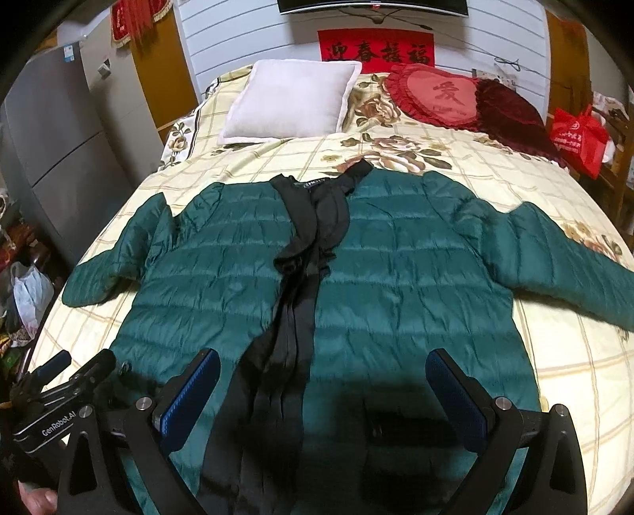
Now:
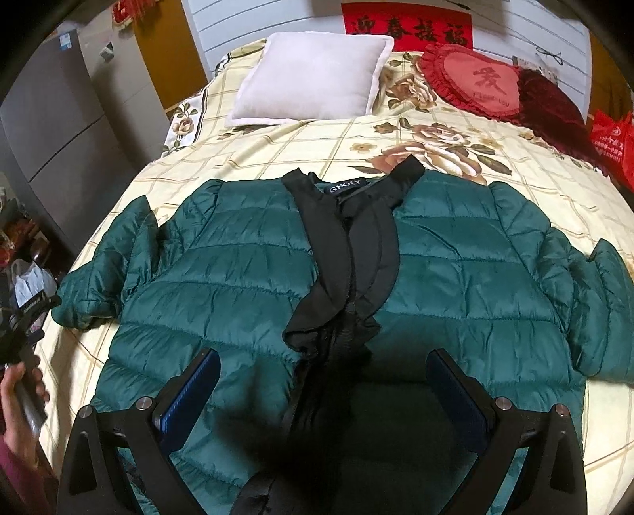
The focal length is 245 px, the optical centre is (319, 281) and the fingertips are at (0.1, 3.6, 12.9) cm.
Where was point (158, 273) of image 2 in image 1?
[177, 245]
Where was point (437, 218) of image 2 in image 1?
[378, 197]
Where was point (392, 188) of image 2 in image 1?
[347, 181]
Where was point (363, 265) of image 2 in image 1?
[325, 225]
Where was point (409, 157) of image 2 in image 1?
[362, 161]
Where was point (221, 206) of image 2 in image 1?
[224, 200]
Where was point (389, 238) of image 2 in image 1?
[343, 211]
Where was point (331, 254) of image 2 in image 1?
[304, 222]
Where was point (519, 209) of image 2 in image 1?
[442, 186]
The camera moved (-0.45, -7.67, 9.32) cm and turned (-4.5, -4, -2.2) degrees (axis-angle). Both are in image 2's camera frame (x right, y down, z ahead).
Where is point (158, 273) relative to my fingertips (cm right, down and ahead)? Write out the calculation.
Same point in image 1: (177, 245)
Lens distortion: too large to triangulate
Estimated depth ≈ 23.0 cm
Right of the camera ≈ -17.8 cm
Down from the camera ≈ -0.9 cm
Offset = (right, down, depth) - fingertips = (-17.8, -0.9, 23.0) - (0.1, 3.6, 12.9) = (-17.9, -4.5, 10.1) cm
Between the fingers? no
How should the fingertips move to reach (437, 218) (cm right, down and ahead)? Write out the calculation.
Same point in image 1: (378, 197)
Lens distortion: noticeable, but triangulation still works here
With the camera's turn undone = (378, 197) rotated by (4.5, 4, 2.2) degrees = (402, 176)
Shift in y = 176 - 218 = -42 px
Pixels from centre = 176 - 281 = -105 px
Depth = (focal length × move down - pixels from centre × move ahead) / shift = (245 × (-7.67) - (-105) × 9.32) / (-42) = (-1879.15 - (-978.6)) / (-42) = -900.55 / (-42) = 21.4 cm
Right of the camera ≈ 11.5 cm
Down from the camera ≈ -6.2 cm
Offset = (right, down, depth) - fingertips = (11.5, -6.2, 21.4) - (0.1, 3.6, 12.9) = (11.4, -9.8, 8.5) cm
Between the fingers? no
